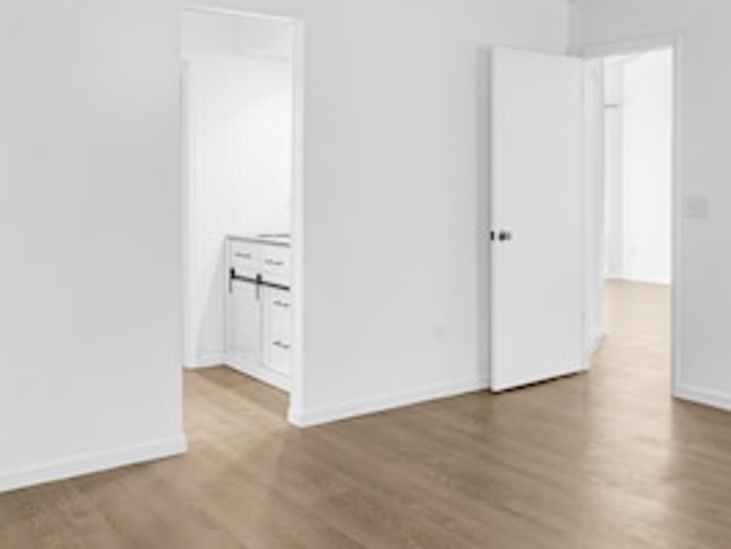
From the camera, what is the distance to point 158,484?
3955 mm

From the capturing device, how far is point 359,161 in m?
4.79

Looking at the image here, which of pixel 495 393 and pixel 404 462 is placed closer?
pixel 404 462

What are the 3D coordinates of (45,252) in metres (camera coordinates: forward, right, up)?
(3.99, -1.36, 0.12)

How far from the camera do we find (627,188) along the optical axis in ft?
34.5

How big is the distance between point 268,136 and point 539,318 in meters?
2.36

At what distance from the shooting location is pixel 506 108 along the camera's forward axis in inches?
200

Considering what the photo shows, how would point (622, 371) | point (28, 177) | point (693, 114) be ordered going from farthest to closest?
point (622, 371)
point (693, 114)
point (28, 177)

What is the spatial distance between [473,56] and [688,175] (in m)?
1.54

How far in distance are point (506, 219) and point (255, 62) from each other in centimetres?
217

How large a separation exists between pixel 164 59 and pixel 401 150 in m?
1.44

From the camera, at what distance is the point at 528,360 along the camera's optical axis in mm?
5353

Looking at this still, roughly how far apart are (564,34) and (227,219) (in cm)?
270

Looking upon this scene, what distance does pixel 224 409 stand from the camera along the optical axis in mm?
5093

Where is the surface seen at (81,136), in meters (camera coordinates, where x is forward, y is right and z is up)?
(4.00, -1.24, 0.64)

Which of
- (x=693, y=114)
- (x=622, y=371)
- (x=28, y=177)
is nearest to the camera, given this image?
(x=28, y=177)

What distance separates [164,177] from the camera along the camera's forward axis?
420 cm

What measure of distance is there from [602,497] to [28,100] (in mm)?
2972

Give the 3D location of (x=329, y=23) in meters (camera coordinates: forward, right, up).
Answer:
(4.61, -0.18, 1.39)

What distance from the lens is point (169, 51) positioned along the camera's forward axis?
415cm

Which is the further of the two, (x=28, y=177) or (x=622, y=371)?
(x=622, y=371)

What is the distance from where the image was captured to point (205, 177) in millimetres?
5999

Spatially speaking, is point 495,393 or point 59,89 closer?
point 59,89
